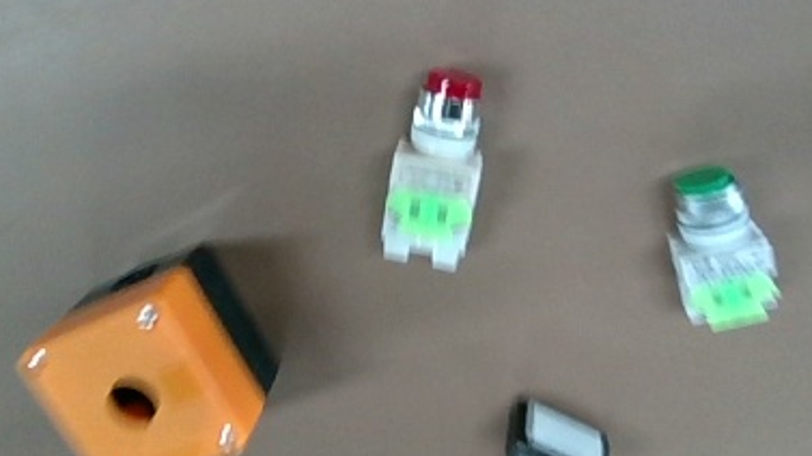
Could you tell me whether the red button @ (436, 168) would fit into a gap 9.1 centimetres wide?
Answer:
yes
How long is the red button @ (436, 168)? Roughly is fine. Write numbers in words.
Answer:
eight centimetres
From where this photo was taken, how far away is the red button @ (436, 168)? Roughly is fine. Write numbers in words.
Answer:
thirty-five centimetres
